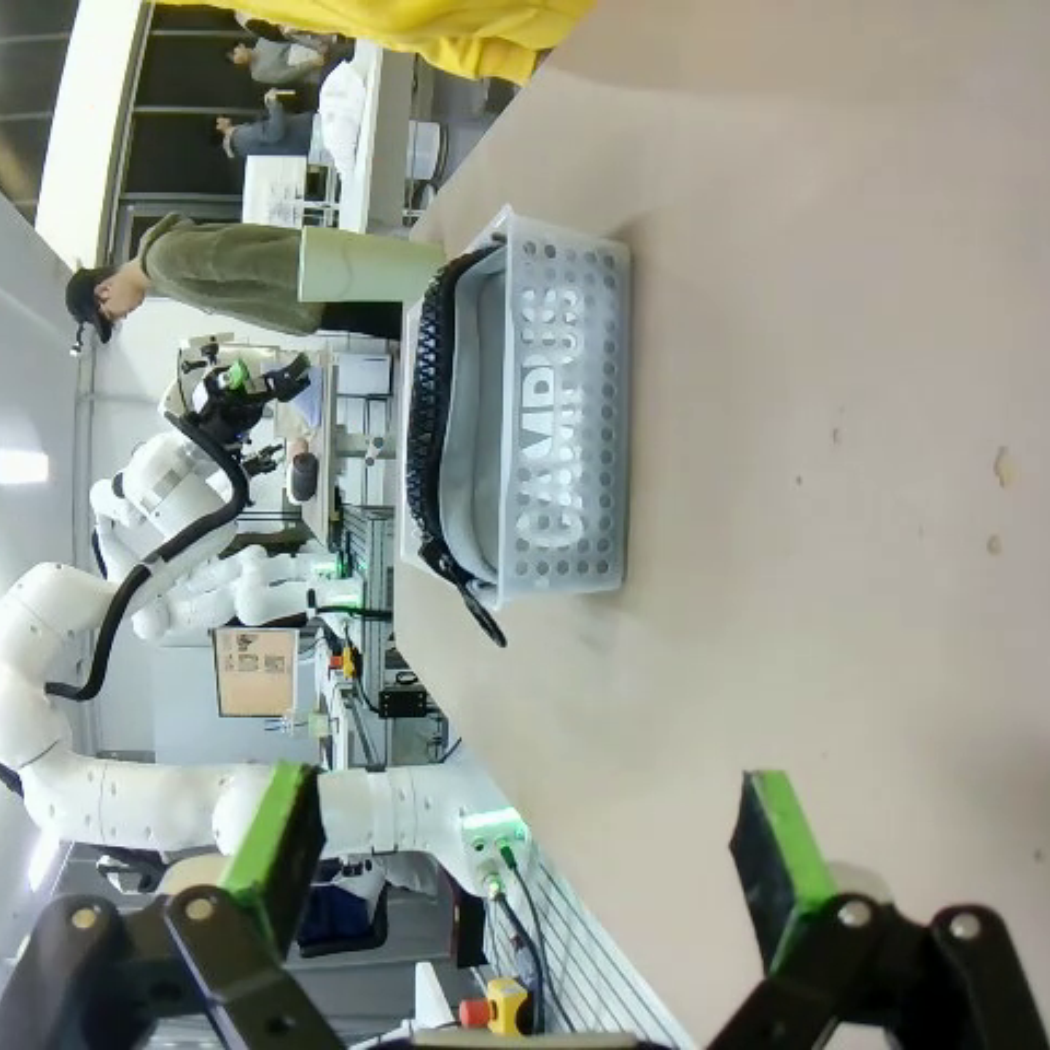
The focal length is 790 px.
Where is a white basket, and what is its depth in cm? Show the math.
Position in the image: (554, 491)
Edge pixels: (542, 224), (542, 591)
Span in pixels = 591 - 224 = 367 px
Actual span ≈ 19.8 cm
Depth = focal length · actual span / span in pixels = 790 · 19.8 / 367 = 42.6 cm
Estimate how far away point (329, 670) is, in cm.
275.5
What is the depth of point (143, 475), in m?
1.072
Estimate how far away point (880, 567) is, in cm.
24.3
